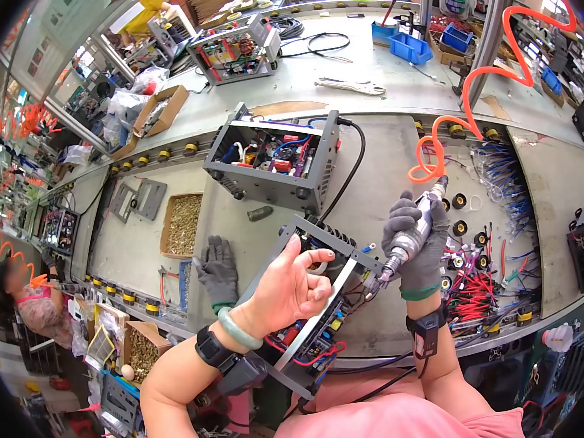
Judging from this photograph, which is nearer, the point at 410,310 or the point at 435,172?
the point at 410,310

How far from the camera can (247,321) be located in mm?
246

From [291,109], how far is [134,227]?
2.455 ft

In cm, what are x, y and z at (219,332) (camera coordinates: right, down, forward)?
(-9.0, 13.9, 23.8)

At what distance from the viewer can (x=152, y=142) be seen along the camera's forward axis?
0.771m

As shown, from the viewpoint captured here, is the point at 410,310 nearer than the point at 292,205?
Yes

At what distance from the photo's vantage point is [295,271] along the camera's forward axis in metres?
0.288

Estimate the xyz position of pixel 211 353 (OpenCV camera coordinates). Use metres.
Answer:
(-0.097, 0.162, 0.221)

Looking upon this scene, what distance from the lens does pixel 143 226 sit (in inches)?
28.97

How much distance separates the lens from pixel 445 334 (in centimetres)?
24.5

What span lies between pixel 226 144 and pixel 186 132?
1.195 ft

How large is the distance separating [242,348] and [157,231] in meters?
0.643

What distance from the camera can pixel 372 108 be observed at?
551 millimetres

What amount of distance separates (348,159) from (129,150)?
0.954m

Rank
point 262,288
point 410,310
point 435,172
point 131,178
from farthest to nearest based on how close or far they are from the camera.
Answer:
1. point 131,178
2. point 435,172
3. point 410,310
4. point 262,288

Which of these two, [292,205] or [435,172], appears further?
[292,205]

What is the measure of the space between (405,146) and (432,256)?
1.122 feet

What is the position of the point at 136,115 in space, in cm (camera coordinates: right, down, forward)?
(-71.5, -46.4, 75.2)

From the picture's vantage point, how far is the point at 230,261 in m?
0.504

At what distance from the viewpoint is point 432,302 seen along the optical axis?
25.7 centimetres

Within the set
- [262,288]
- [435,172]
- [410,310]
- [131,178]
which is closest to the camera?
[262,288]

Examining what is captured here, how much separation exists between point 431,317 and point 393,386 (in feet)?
0.729

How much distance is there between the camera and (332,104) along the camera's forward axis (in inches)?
22.97
